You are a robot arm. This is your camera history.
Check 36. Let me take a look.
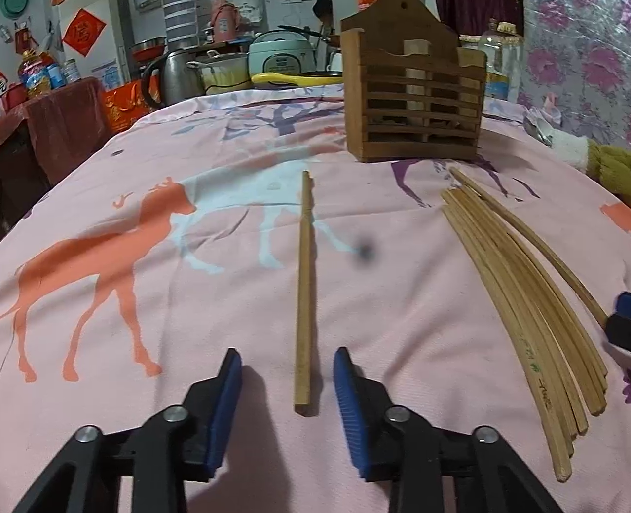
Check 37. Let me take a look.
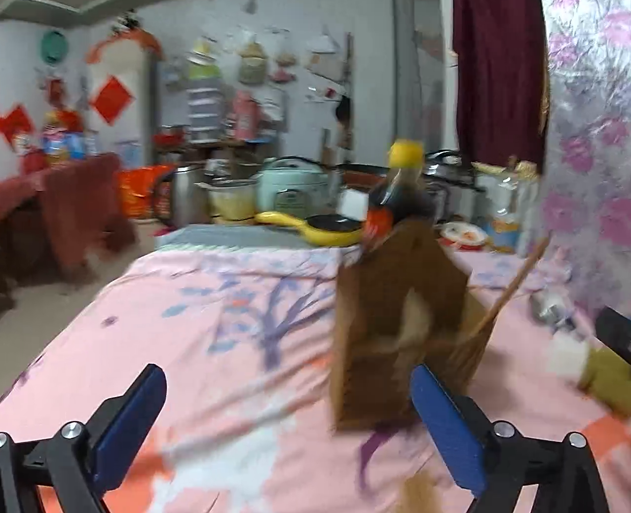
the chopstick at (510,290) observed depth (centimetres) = 21.9
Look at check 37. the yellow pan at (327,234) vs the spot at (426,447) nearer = spot at (426,447)
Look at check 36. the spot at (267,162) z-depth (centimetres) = 28.4
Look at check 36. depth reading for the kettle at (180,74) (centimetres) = 79.6
